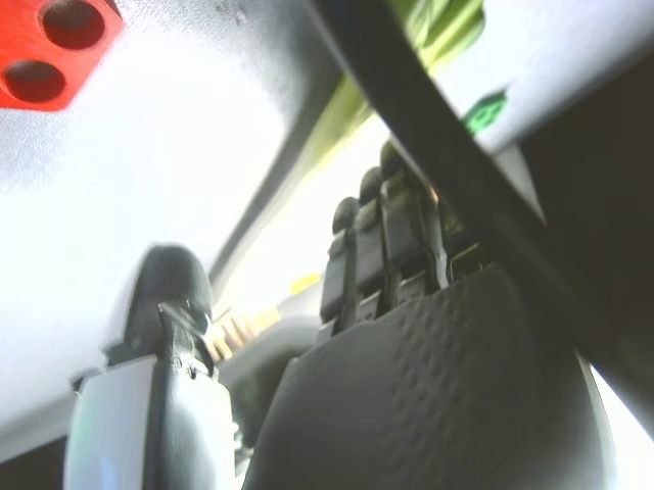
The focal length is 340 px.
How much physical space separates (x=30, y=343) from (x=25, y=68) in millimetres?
238

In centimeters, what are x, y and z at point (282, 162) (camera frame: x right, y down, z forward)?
(-4.2, -6.1, 20.8)

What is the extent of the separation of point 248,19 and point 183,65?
1.14 inches

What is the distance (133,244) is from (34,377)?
227mm

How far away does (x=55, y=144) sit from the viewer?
12.1cm

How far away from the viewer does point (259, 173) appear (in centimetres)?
20.5

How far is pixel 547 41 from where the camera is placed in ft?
0.897

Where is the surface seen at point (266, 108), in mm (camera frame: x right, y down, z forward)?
(-40, -74, 163)

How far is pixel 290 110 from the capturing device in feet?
0.567

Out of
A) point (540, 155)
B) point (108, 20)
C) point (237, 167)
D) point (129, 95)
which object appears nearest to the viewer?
point (108, 20)

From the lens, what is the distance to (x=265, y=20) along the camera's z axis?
4.91 inches

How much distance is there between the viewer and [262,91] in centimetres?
15.2

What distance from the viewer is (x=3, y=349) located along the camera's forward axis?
0.229 m

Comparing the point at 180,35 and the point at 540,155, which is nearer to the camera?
the point at 180,35

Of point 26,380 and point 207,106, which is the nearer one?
point 207,106

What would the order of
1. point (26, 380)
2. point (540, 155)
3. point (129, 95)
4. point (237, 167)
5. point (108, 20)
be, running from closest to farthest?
point (108, 20), point (129, 95), point (237, 167), point (26, 380), point (540, 155)

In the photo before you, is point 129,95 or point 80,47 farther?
point 129,95

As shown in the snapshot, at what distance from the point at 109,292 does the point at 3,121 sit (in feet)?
0.531

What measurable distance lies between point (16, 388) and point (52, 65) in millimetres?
353

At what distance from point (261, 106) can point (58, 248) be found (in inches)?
5.02

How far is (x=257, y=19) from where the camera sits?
123mm

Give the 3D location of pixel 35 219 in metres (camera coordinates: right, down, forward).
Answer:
(-0.140, -0.018, 0.147)

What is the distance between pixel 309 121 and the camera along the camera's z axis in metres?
0.188
